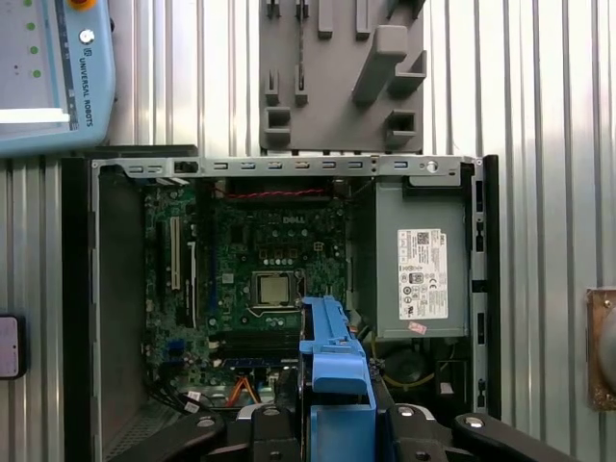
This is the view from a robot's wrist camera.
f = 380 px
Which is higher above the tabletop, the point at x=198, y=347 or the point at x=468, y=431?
The point at x=468, y=431
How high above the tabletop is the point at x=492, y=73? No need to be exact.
0.00 m
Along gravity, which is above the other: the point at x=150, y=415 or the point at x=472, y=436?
The point at x=472, y=436
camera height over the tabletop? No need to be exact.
0.48 m
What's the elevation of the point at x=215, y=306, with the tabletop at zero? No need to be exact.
0.02 m
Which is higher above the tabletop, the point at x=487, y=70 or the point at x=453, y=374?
The point at x=453, y=374
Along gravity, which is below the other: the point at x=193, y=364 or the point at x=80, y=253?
The point at x=193, y=364
